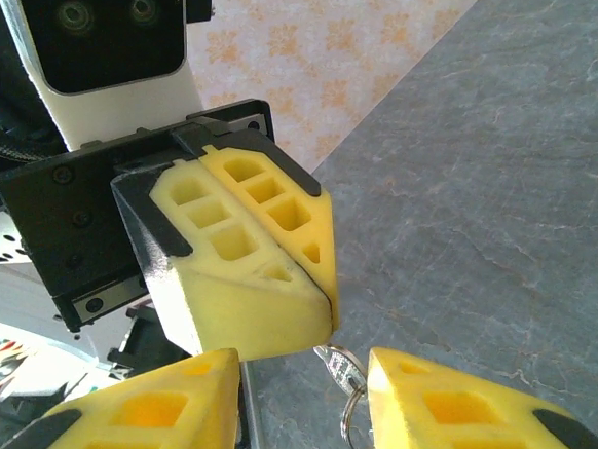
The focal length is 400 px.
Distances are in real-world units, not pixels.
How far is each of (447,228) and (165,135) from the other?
1.046 feet

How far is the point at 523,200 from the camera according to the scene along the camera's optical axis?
1.130 feet

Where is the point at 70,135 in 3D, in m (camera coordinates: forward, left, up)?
(0.129, 0.074, 0.029)

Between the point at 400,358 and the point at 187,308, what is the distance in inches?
2.01

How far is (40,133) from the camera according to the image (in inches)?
6.90

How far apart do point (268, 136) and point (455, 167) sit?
1.019 ft

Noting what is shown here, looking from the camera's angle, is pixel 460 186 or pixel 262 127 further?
pixel 460 186

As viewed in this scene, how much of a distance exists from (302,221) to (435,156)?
15.09 inches

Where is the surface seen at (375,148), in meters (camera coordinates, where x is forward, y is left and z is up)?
(0.557, -0.107, 0.106)

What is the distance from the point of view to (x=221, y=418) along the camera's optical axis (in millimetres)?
75

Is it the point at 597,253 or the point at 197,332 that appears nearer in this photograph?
the point at 197,332

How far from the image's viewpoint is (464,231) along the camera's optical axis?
372mm

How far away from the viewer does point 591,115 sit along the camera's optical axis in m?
0.340

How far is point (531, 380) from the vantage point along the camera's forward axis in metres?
0.267

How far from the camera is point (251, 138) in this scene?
13.7cm

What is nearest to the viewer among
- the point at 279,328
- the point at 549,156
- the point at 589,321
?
the point at 279,328

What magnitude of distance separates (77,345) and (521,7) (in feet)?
2.110

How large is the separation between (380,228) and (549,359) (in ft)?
0.738

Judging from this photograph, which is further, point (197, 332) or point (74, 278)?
point (74, 278)

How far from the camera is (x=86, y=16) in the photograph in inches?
4.28

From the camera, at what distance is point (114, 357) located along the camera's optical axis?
0.405 metres

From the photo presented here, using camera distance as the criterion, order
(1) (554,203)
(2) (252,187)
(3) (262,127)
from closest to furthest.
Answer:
(2) (252,187)
(3) (262,127)
(1) (554,203)

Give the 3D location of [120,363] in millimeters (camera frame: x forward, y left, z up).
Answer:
(406, 179, -139)
